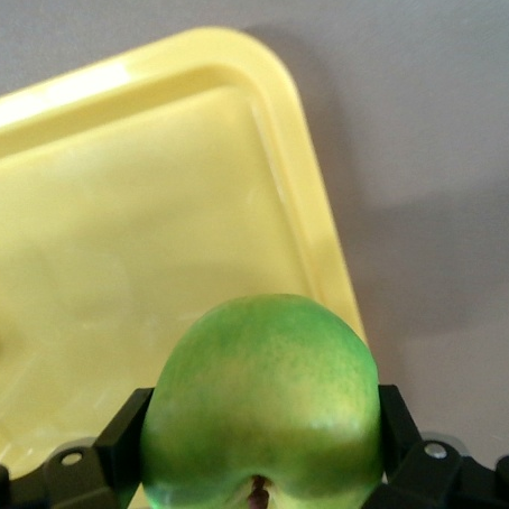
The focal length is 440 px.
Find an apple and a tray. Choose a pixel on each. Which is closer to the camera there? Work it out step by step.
Apple: pixel (260, 404), depth ~ 11.6 cm
Tray: pixel (303, 184), depth ~ 19.6 cm
Comparison: 11.6 < 19.6
Closer: apple
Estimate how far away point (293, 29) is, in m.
0.20
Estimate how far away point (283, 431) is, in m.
0.12
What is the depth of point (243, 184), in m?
0.22
